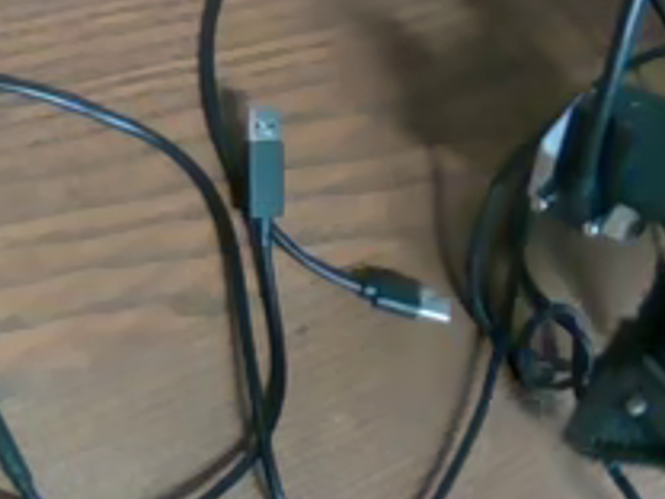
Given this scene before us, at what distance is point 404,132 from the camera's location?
0.437 m

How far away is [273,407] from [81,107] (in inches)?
5.02

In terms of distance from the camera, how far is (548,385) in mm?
447

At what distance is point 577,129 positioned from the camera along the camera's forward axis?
35.7 cm

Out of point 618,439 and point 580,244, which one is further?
point 580,244

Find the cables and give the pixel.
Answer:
(263,411)

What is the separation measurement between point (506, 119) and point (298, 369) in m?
0.152

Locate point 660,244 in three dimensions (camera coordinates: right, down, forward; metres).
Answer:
(0.147, -0.001, 0.500)

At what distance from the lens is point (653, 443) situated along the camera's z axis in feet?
1.266

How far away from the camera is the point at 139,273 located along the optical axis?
0.363 metres

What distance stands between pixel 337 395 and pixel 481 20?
0.179m

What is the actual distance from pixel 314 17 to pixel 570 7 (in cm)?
13.7

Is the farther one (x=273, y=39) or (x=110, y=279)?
(x=273, y=39)

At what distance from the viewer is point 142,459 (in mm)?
350

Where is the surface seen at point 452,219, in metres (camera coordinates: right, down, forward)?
(0.047, -0.011, 0.441)

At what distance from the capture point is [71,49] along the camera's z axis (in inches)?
14.47

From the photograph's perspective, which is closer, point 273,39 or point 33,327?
point 33,327

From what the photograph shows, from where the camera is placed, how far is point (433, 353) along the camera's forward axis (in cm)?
42.3
